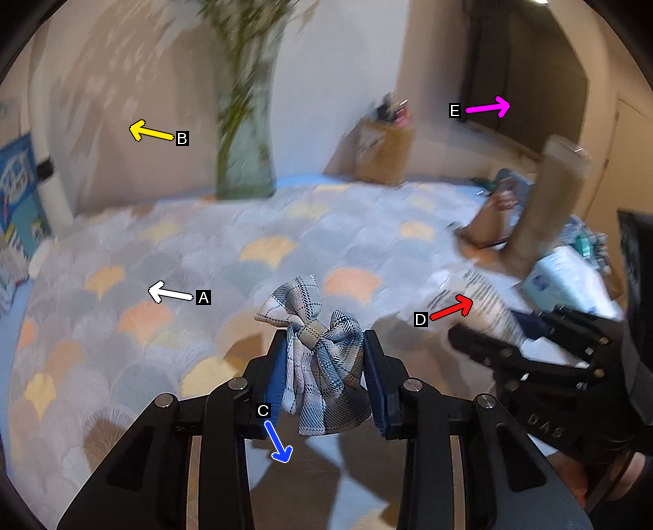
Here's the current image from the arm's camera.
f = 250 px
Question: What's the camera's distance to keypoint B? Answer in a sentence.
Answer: The distance from the camera to keypoint B is 0.253 meters.

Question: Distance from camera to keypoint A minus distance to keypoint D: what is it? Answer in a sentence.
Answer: With keypoint D set to zero depth, keypoint A sits at 0.053 meters.

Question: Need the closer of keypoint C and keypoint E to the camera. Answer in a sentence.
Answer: Between keypoint C and keypoint E, the lens is nearest to keypoint C.

